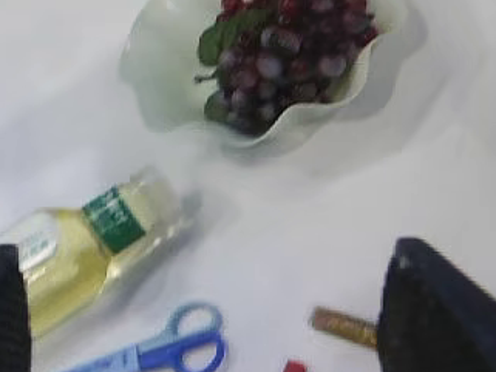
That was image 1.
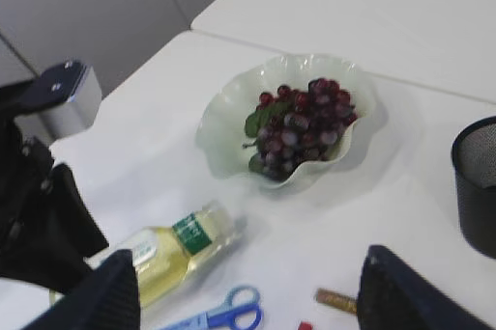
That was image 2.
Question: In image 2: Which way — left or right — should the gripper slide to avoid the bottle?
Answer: right

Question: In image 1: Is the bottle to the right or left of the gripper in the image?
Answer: left

